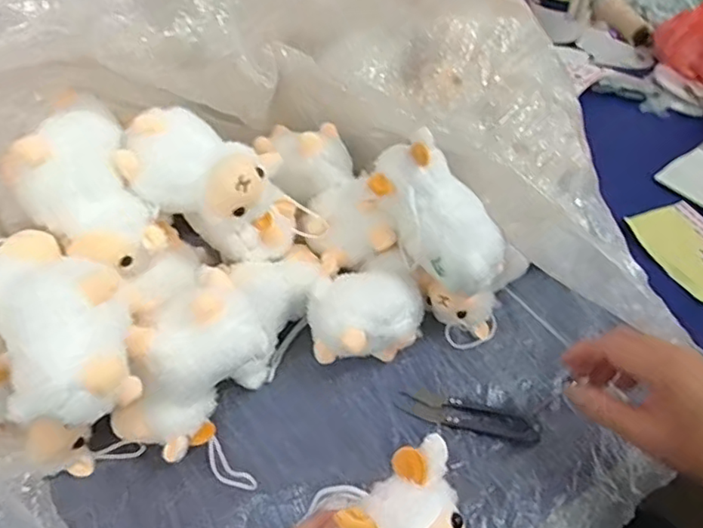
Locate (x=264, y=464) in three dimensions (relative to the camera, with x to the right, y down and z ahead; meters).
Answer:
(-0.056, 0.132, 0.402)

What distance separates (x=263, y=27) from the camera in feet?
1.486

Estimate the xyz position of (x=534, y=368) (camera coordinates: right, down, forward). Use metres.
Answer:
(0.148, 0.083, 0.464)

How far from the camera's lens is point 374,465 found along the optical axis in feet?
1.329

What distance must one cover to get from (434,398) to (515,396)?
62mm

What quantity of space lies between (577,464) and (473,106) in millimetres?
291

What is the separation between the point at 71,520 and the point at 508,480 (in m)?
0.279

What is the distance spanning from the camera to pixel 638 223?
0.573 m

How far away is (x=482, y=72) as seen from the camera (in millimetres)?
485

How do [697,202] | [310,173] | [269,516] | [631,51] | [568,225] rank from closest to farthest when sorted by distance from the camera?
[269,516]
[568,225]
[310,173]
[697,202]
[631,51]

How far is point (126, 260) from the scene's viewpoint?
0.383 meters

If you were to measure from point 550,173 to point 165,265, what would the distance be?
0.319m

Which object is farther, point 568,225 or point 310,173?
point 310,173

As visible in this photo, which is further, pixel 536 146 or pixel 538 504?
pixel 536 146

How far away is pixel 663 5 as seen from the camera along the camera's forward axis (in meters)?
0.928

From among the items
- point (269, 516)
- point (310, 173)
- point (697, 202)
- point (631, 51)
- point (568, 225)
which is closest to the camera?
point (269, 516)

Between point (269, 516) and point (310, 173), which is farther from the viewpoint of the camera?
point (310, 173)

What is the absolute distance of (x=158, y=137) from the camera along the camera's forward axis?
391 millimetres

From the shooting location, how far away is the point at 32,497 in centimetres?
31.4

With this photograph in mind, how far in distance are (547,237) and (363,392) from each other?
0.593 ft

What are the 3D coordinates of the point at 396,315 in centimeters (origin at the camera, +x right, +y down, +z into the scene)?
(3.4, 3.7, 43.1)

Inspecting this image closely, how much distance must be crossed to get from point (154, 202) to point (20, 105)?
0.301ft

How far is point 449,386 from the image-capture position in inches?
17.72
